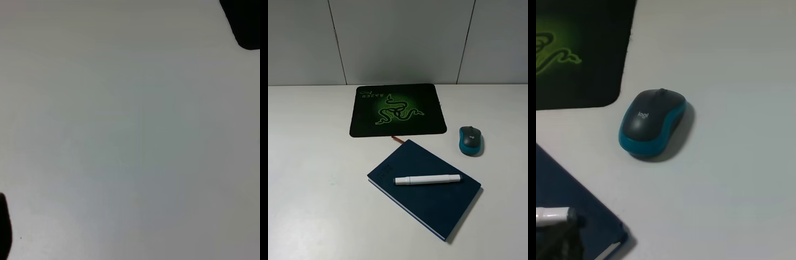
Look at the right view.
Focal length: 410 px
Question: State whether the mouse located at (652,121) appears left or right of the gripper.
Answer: left

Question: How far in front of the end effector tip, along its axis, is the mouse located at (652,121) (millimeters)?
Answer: approx. 309 millimeters

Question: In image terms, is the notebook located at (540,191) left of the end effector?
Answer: yep

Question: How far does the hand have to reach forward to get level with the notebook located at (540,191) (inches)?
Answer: approx. 10.7 inches

